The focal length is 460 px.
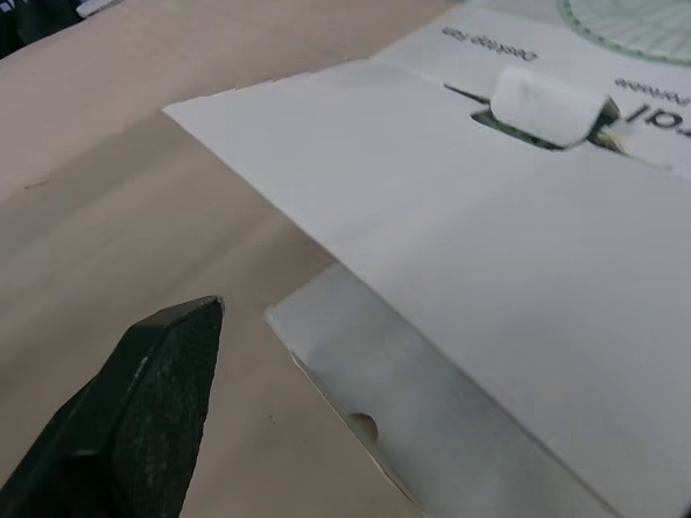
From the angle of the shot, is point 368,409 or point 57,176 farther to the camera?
point 57,176

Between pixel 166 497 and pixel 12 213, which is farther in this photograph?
pixel 12 213

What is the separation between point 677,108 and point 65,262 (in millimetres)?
300

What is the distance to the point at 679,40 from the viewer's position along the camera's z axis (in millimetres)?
138

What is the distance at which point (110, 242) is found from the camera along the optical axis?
27.9cm

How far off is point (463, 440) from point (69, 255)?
24.8cm

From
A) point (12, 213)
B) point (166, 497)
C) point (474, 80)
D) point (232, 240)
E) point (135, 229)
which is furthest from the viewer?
point (12, 213)

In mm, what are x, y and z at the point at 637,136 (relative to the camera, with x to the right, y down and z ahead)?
(74, -31, 118)

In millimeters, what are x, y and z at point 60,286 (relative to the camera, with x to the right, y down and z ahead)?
(-161, 16, 262)

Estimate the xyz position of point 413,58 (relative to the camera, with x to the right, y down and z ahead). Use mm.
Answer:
(24, -71, 167)

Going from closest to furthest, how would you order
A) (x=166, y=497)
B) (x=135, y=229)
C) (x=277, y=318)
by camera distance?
(x=166, y=497), (x=277, y=318), (x=135, y=229)

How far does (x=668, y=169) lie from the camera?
0.11m

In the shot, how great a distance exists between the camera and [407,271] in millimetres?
96

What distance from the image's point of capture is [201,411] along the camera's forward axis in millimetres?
85

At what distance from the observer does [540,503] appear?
0.14m

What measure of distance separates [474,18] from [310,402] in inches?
6.26

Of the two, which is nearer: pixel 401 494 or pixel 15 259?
pixel 401 494

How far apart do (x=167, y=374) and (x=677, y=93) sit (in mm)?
142

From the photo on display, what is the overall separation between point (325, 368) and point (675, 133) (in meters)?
0.14

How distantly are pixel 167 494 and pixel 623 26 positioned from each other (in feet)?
0.59

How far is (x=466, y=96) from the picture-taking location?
0.487 ft

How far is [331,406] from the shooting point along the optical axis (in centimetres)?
17.8

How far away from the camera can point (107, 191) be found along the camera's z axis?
319mm
